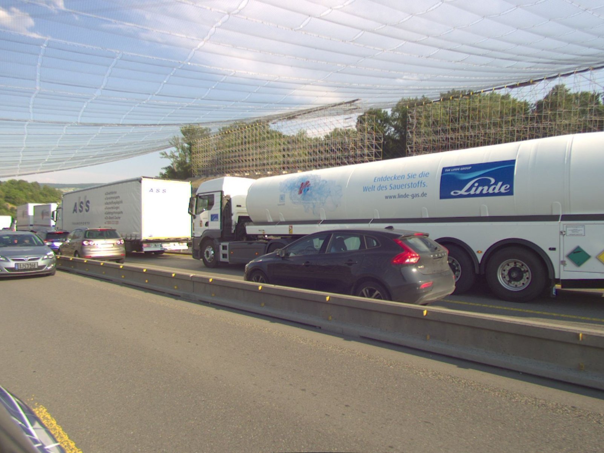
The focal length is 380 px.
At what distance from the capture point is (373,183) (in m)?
9.36

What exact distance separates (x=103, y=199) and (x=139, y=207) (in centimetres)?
516

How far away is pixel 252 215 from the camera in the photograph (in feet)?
42.8

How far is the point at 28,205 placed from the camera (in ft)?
129

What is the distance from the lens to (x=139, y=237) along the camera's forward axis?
1871 centimetres

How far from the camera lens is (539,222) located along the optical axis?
264 inches

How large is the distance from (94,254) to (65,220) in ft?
50.9

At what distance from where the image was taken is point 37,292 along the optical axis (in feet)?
30.4

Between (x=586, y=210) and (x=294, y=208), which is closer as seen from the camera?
(x=586, y=210)

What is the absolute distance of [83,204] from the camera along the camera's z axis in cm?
2482

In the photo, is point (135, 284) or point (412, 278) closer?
point (412, 278)

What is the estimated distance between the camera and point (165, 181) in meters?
19.6

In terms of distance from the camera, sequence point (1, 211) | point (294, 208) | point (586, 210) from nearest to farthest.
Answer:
point (586, 210) < point (294, 208) < point (1, 211)

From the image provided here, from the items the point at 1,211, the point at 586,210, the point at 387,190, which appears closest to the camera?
the point at 586,210

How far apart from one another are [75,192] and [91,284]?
60.7 ft

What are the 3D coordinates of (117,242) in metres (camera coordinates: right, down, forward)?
(-7.41, 0.64, 15.64)

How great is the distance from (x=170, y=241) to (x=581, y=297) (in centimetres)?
1744

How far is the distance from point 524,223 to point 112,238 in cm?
1465

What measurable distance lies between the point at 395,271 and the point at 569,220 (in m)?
3.60

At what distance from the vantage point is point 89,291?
9367 mm

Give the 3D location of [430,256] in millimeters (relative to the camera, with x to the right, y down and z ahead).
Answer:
(1809, 415, 5197)

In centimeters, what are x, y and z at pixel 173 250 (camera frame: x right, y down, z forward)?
(-664, 121, 1988)

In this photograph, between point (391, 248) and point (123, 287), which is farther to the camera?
point (123, 287)
